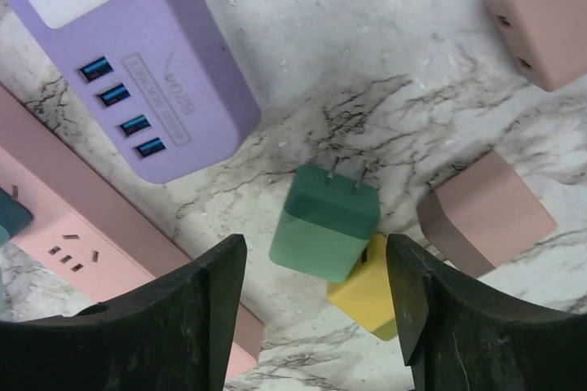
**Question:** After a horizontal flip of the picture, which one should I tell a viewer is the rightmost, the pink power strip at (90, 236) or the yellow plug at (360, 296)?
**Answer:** the pink power strip

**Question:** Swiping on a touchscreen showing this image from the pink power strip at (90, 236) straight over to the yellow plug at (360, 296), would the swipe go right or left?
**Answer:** right

